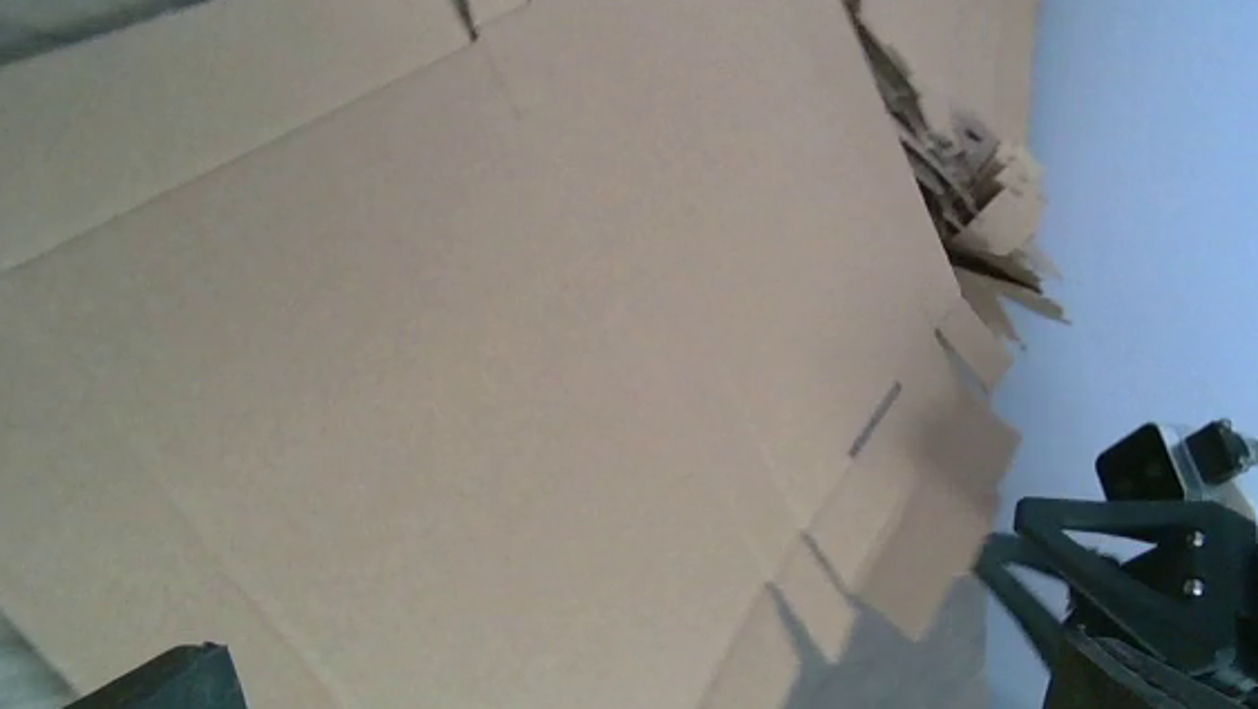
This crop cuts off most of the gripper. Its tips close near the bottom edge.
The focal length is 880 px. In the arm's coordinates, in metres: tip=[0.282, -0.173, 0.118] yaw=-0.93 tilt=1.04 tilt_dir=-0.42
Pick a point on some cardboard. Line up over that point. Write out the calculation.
Cardboard: at (448, 388)
Spot straight below the gripper: (126, 567)
Gap right in the picture ≈ 0.081 m
Gap up in the picture ≈ 0.031 m
Picture right, in the arm's axes = (cos(yaw), sin(yaw)) = (cos(-0.93), sin(-0.93)) = (0.598, -0.802)
Picture up, in the arm's axes = (-sin(yaw), cos(yaw)) = (0.802, 0.598)
Move = gap right × picture right + gap up × picture up = 0.081 × (0.598, -0.802) + 0.031 × (0.802, 0.598) = (0.073, -0.046) m
Target = tip + move = (0.282, -0.173) + (0.073, -0.046) = (0.355, -0.219) m
Length of the move = √(0.073² + (-0.046)²) = 0.086 m
Lined up before moving (within 0.02 m)? 0.086 ≥ 0.02, so no
